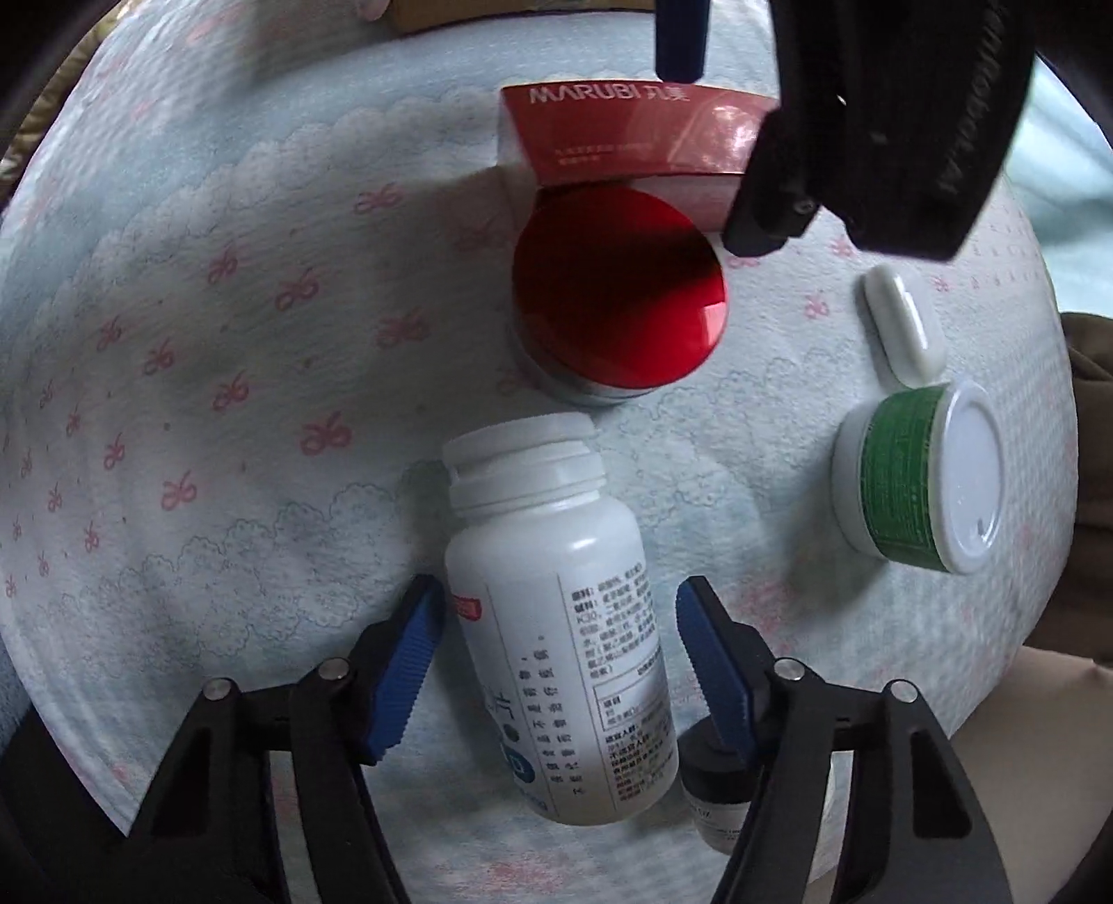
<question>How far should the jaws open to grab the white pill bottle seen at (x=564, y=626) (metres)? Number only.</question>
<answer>0.045</answer>
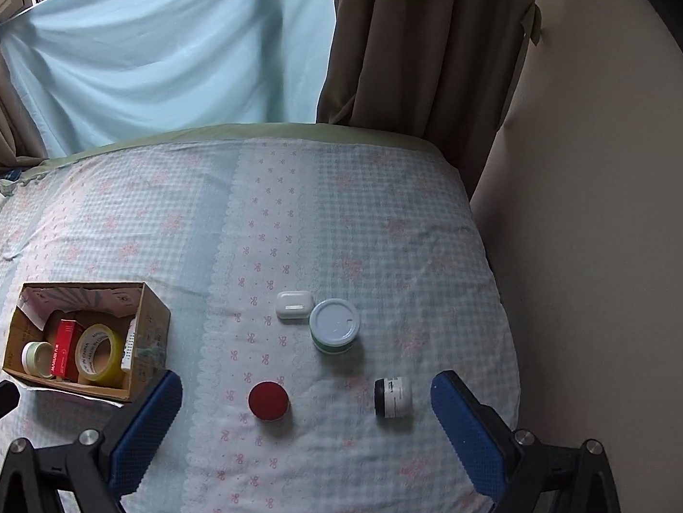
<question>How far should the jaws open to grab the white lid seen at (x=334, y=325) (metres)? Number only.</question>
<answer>0.068</answer>
